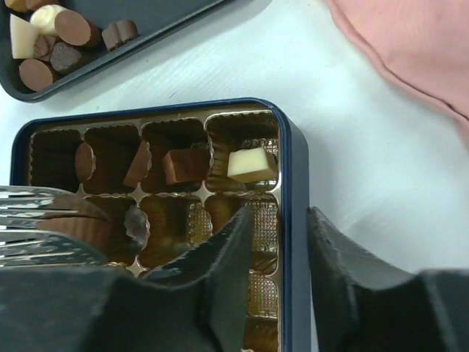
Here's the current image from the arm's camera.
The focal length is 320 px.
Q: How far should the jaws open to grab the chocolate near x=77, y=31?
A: 24 mm.
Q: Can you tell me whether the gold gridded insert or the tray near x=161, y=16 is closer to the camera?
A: The gold gridded insert.
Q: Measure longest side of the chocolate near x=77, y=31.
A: 39 mm.
